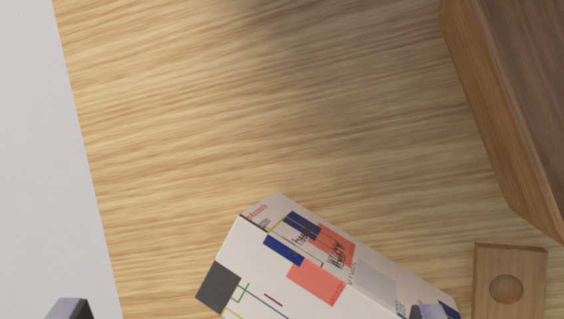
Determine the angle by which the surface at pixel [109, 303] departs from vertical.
90 deg
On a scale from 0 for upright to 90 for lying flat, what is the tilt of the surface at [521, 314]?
90 deg
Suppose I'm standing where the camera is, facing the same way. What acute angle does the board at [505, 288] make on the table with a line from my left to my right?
90 deg
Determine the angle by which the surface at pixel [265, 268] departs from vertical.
90 deg
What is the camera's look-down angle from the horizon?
75 deg
